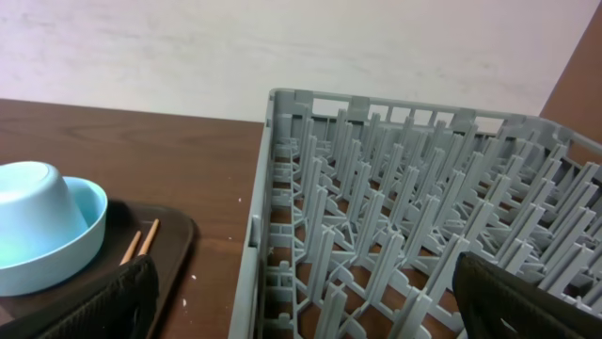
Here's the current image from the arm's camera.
the light-blue bowl at (28, 277) distance from fingertips	254 millimeters.
